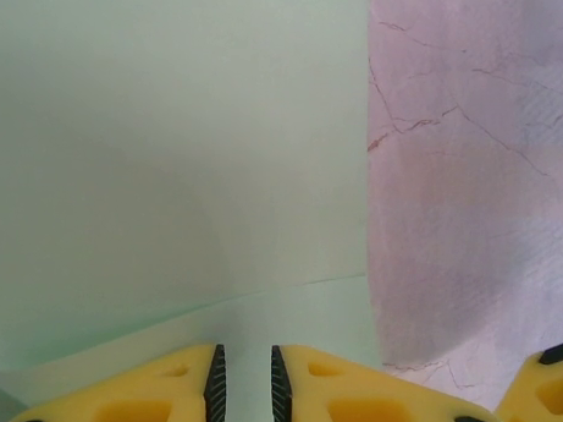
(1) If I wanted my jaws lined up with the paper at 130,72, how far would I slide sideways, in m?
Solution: left by 0.019 m
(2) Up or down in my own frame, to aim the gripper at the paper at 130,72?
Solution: up
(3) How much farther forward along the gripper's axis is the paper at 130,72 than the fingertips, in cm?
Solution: 1.1 cm
